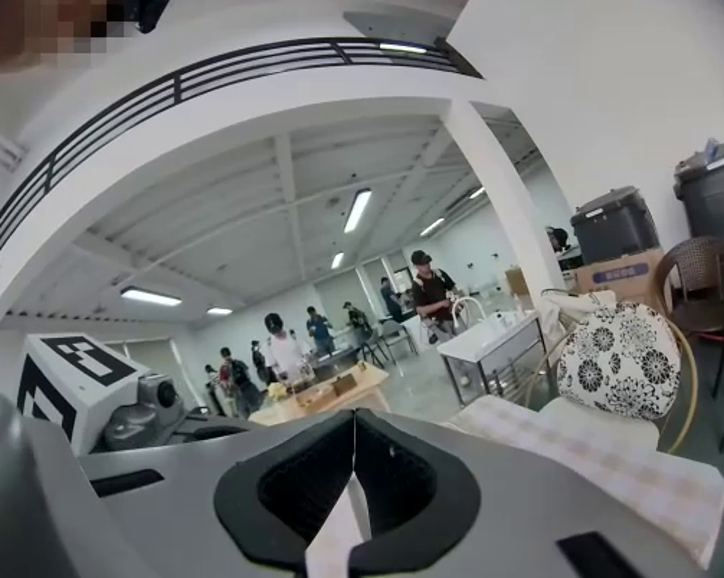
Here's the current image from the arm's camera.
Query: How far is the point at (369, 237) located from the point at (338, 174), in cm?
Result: Looks like 206.0 centimetres.
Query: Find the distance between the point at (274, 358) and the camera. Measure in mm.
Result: Its depth is about 2132 millimetres.
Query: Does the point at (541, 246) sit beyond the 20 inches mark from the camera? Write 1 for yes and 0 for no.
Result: 1
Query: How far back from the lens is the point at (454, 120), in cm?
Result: It's 158.9 centimetres away.
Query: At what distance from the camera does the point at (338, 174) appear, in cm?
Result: The point at (338, 174) sits about 245.6 centimetres away.
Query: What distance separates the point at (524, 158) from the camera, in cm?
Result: Estimated at 369.4 centimetres.
